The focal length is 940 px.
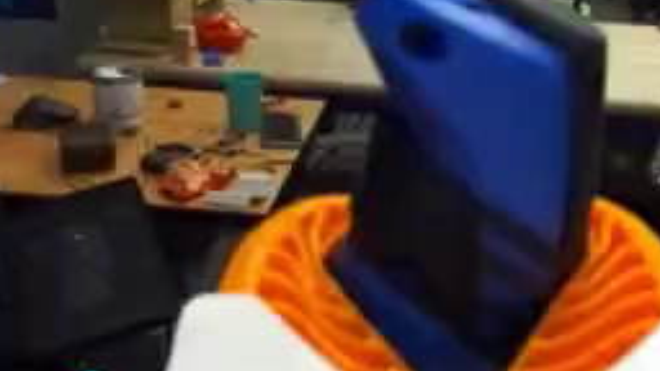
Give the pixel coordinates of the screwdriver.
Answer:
(478, 181)

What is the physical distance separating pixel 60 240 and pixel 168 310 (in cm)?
22.0

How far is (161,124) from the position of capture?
75.19 inches

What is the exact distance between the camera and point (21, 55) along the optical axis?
2.380m

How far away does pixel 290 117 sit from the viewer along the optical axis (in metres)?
1.971

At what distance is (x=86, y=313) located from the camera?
973 mm

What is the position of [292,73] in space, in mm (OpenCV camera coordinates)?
(-89, -280, 2365)

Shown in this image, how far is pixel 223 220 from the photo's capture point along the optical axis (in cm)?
153.9

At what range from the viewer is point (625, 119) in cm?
223.7

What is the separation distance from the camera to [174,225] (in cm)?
158.7

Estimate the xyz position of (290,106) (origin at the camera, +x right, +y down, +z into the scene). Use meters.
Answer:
(-0.083, -0.171, 2.057)

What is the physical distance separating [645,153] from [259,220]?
151.7 cm

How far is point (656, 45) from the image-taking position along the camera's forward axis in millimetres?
2776
